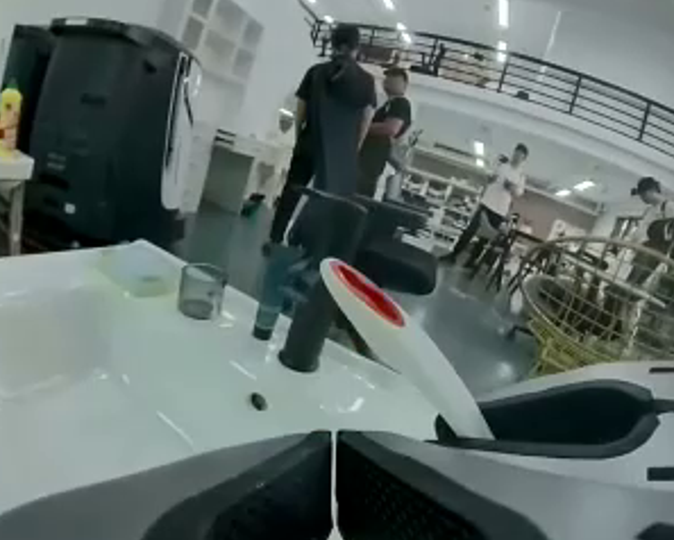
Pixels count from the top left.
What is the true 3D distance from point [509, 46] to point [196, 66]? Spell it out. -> five hundred sixty-five centimetres
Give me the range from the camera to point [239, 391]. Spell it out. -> thirty-four centimetres
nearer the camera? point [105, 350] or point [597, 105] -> point [105, 350]
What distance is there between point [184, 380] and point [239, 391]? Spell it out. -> seven centimetres
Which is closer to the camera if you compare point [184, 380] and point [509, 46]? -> point [184, 380]
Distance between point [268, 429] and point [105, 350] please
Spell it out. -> twenty-four centimetres
